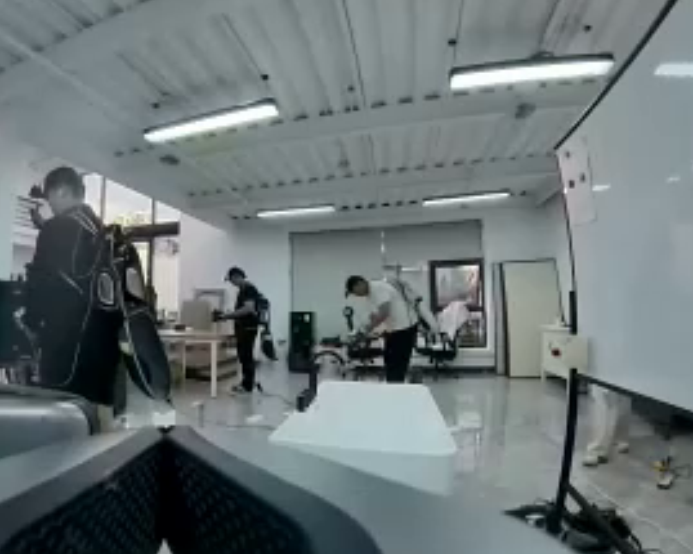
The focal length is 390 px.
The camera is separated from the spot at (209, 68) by 252.9 cm.
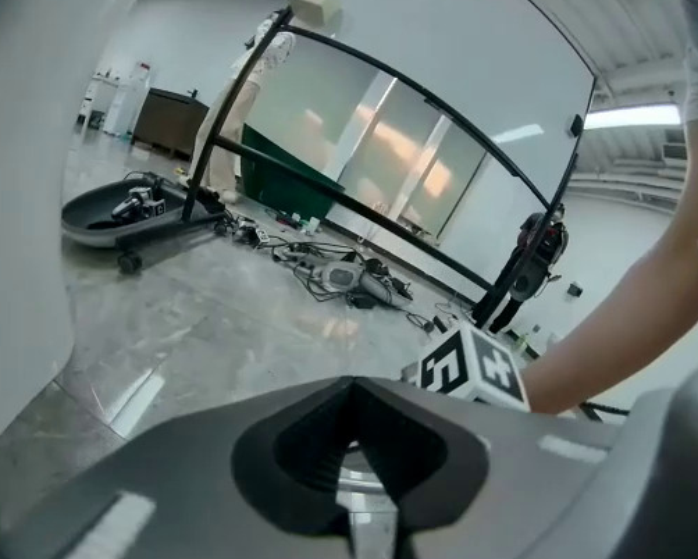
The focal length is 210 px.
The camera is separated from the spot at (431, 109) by 216.1 cm.
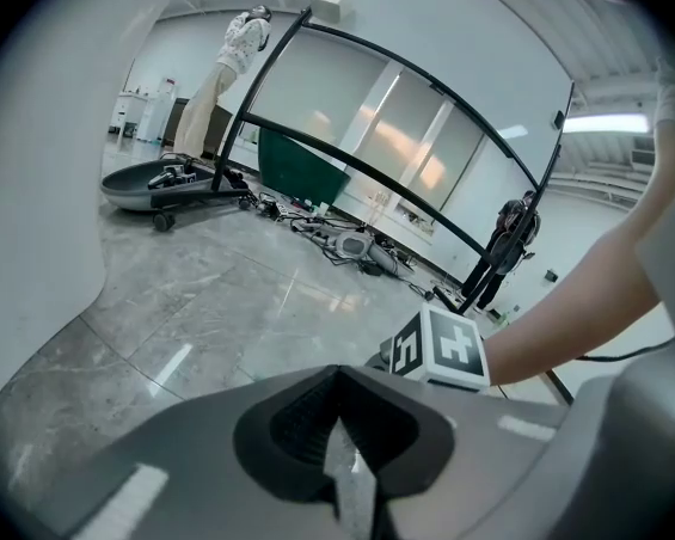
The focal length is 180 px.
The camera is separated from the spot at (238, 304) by 34.8 cm.
